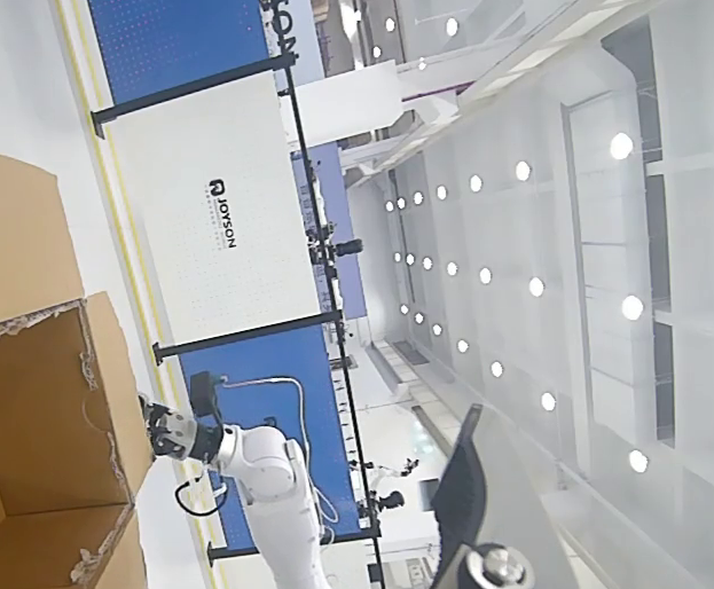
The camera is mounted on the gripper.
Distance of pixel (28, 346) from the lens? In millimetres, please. 496 mm.
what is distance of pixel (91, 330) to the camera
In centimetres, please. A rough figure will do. 50 cm.
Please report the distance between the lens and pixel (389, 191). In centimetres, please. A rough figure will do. 816 cm.
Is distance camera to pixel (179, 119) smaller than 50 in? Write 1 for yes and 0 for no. 0
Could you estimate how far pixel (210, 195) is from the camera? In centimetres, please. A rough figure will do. 311 cm.
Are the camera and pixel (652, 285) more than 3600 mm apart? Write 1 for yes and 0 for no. 1
